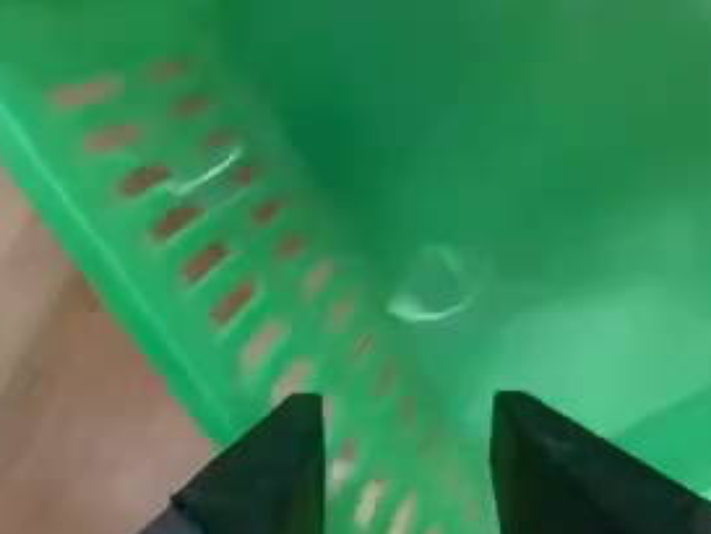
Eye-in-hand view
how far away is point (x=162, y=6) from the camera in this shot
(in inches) 5.2 inches
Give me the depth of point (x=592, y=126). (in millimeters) 151 millimeters
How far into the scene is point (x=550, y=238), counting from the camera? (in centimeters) 15.5 centimeters
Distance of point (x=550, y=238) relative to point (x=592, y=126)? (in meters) 0.021 meters
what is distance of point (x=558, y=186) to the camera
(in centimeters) 15.3 centimeters
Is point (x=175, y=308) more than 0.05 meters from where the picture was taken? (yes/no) Yes
